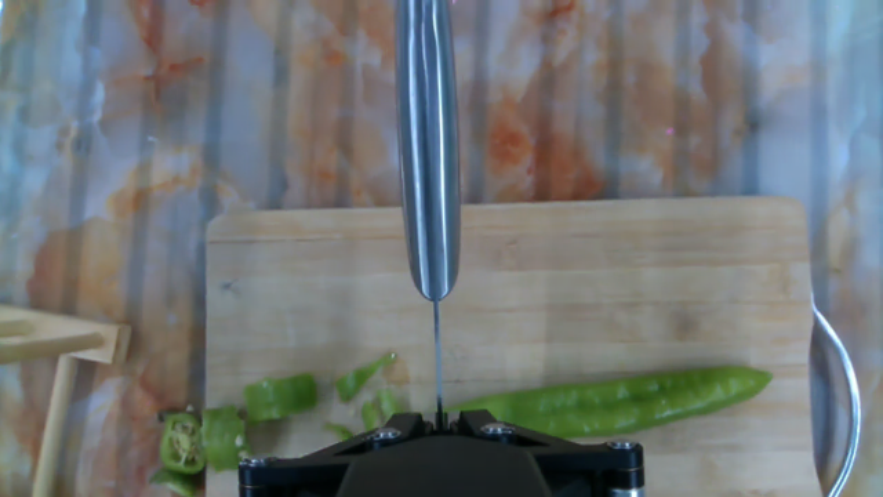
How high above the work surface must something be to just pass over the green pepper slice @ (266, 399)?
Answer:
30mm
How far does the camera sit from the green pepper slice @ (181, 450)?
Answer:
345mm
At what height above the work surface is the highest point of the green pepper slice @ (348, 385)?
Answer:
19mm
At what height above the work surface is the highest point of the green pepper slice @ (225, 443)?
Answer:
34mm
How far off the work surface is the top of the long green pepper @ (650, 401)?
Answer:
41mm
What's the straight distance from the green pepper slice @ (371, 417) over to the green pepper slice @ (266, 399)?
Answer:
57mm
